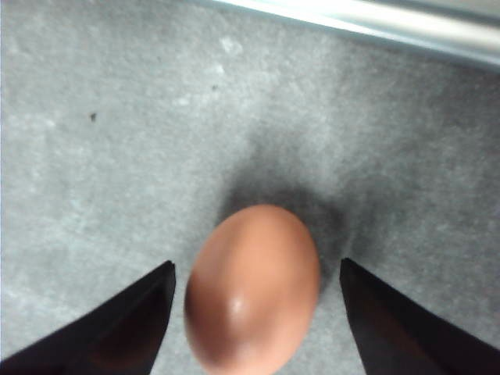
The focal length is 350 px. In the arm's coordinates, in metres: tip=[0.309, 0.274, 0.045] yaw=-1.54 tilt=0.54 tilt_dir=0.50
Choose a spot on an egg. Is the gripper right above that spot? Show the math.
Egg: pixel (252, 289)
Where the gripper would land: (259, 271)
Offset right in the image ≈ 0.003 m
Offset up in the image ≈ -0.002 m
Image right, in the arm's axes = (cos(yaw), sin(yaw)) = (cos(-1.54), sin(-1.54)) = (0.031, -1.000)
Image up, in the arm's axes = (-sin(yaw), cos(yaw)) = (1.000, 0.031)
Move = offset right × image right + offset up × image up = 0.003 × (0.031, -1.000) + (-0.002) × (1.000, 0.031) = (-0.002, -0.003) m
Goal = tip + move = (0.309, 0.274) + (-0.002, -0.003) = (0.307, 0.271) m
Length of the move = √((-0.002)² + (-0.003)²) = 0.004 m
Lined up (within 0.02 m)? 0.004 < 0.02, so yes
